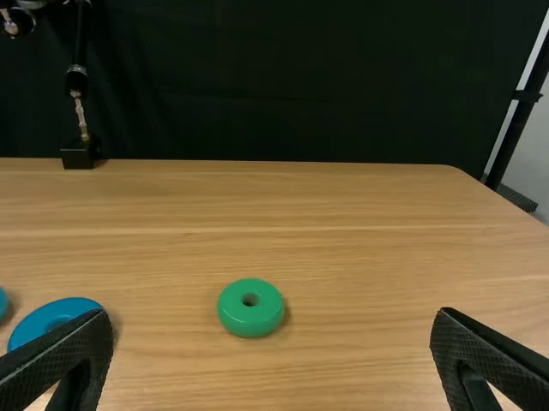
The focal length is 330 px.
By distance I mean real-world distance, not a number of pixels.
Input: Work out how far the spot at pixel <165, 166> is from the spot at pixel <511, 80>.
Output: Straight line: 75 centimeters.
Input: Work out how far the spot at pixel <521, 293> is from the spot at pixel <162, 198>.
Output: Straight line: 45 centimeters.
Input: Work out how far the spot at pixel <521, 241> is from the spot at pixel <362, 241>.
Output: Straight line: 22 centimeters.
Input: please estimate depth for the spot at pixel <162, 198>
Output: I'd say 48 centimeters.
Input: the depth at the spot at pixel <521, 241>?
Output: Roughly 44 centimeters.
